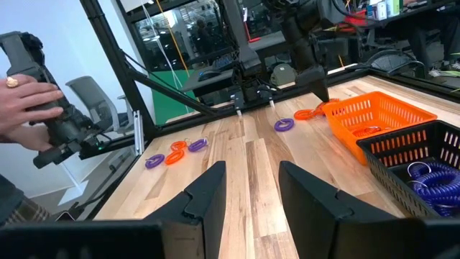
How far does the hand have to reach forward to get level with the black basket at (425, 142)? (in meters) 0.191 meters
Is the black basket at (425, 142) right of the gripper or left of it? Right
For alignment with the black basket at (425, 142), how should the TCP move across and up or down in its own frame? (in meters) Right: 0.249 meters, down: 0.070 meters
